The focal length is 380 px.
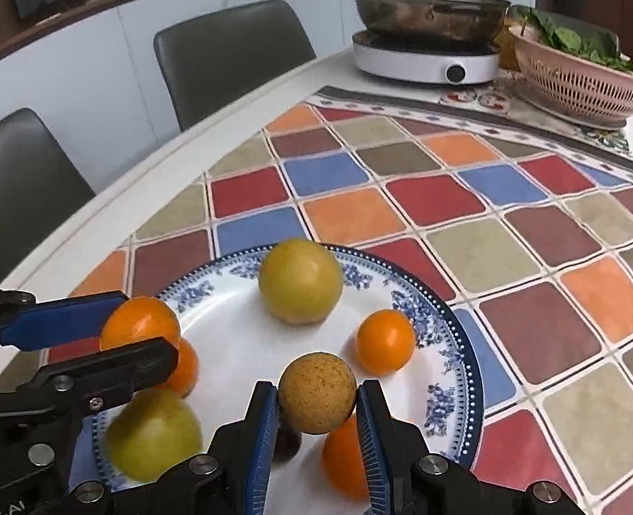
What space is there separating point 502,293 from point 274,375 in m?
0.15

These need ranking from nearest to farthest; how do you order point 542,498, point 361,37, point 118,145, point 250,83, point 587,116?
point 542,498
point 587,116
point 361,37
point 250,83
point 118,145

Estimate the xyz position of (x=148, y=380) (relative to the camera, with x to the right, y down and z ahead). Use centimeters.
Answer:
(-5.8, 4.1, 11.9)

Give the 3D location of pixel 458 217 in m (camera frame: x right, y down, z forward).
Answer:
(0.113, -0.033, 0.292)

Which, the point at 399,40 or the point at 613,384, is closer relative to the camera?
the point at 613,384

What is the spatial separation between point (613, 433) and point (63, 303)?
277 millimetres

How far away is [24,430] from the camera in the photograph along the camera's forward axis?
0.235 feet

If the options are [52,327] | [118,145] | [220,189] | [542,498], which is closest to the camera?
[542,498]

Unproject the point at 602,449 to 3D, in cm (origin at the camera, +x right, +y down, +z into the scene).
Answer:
(15.5, 9.9, 14.5)

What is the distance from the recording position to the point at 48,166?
587 mm

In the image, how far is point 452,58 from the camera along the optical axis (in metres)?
0.46

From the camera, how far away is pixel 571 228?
0.893ft

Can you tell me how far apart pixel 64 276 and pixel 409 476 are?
1.097 feet

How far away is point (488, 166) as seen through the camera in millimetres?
349

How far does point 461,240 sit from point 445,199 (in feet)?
0.18

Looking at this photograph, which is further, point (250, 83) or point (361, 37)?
point (250, 83)

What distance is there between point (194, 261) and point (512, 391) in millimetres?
238

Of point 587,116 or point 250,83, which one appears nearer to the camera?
point 587,116

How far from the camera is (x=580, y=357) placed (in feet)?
0.62

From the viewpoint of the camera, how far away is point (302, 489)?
155 millimetres

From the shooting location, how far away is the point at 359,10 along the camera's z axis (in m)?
0.52

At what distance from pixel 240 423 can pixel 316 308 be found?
11.5cm

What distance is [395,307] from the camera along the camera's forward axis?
0.729ft
